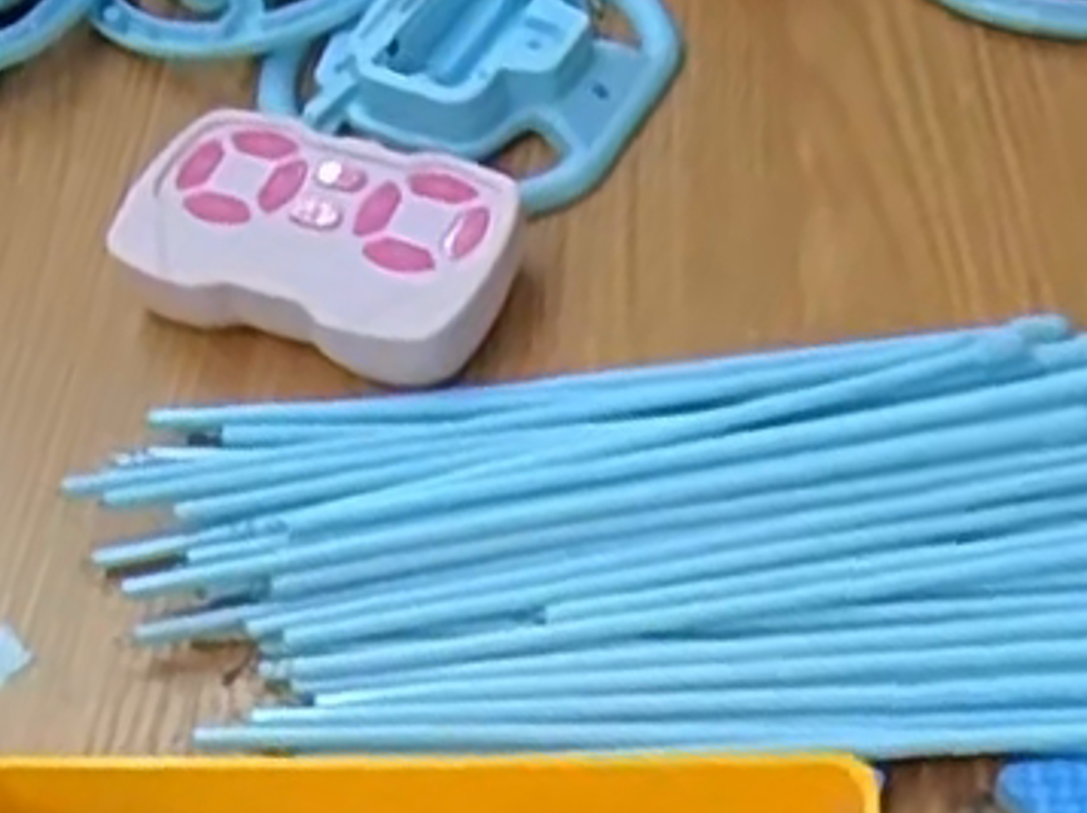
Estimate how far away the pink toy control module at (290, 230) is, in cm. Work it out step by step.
Opposite edges: (128, 188), (506, 302)
Actual span: about 8.9 cm
Span in pixels = sqrt((506 - 128)^2 + (302 - 188)^2) = 395 px
Focal length: about 1780 px
Distance from the camera = focal length * actual span / span in pixels = 1780 * 8.9 / 395 = 40.1 cm
